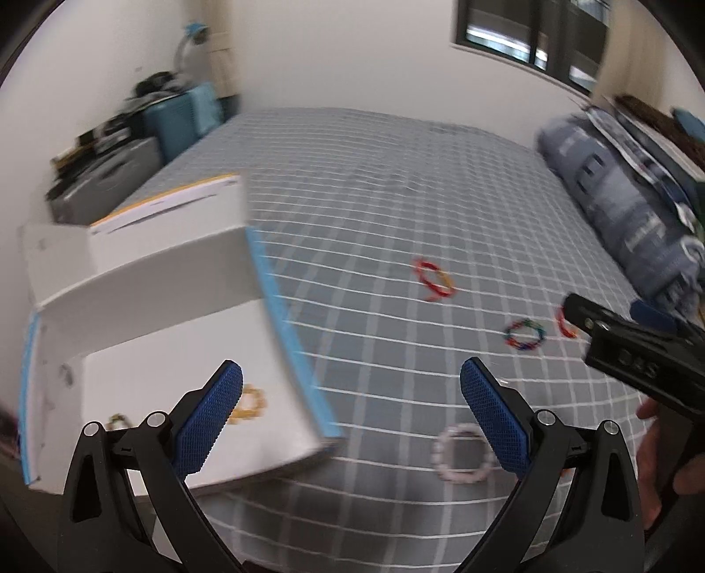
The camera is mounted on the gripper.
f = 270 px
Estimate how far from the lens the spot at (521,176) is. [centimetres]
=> 76.3 cm
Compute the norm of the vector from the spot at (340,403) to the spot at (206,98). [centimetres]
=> 125.8 cm
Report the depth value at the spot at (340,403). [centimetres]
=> 27.1 cm
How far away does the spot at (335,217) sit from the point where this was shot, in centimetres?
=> 51.9 cm
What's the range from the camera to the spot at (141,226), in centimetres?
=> 39.1 cm
